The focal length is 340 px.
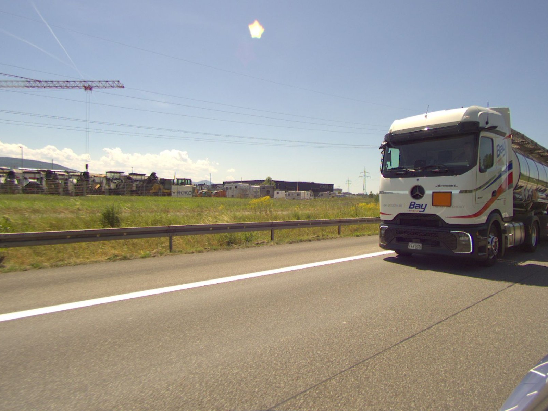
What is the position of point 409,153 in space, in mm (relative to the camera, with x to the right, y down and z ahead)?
(3924, -1435, 9910)

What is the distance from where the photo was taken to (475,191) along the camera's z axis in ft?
24.7

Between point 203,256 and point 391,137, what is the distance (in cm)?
590

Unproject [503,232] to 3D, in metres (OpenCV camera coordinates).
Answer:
(5.63, 0.64, 8.46)

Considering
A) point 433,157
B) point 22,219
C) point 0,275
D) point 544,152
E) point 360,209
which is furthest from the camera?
point 360,209

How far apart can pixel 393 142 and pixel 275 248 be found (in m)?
4.51

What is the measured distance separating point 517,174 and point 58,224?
14566mm

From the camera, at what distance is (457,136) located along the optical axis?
9402 millimetres

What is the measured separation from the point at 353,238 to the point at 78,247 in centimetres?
981

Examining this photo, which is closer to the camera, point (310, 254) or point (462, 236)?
point (462, 236)

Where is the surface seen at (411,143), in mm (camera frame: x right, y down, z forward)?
(4011, -1738, 9954)

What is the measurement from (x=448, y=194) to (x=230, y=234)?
804cm

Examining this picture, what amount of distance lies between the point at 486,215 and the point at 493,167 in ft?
3.77

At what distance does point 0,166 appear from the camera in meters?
45.1

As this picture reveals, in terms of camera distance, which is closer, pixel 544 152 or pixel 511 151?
pixel 511 151

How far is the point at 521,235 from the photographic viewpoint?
9.80m

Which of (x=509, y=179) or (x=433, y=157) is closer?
(x=509, y=179)

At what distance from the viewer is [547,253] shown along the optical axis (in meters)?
10.0

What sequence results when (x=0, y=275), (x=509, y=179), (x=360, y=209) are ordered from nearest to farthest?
1. (x=0, y=275)
2. (x=509, y=179)
3. (x=360, y=209)

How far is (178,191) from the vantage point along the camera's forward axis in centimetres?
5093

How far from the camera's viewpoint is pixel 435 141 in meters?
9.89

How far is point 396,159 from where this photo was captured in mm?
9282

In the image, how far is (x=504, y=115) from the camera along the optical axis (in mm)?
8543
